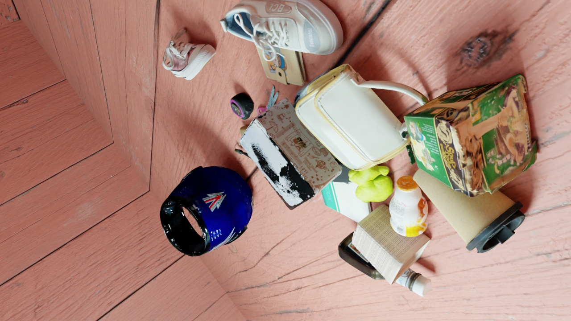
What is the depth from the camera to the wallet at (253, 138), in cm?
102.3
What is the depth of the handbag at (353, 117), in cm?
62.1
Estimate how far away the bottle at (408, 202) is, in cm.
68.8
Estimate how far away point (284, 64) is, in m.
0.763
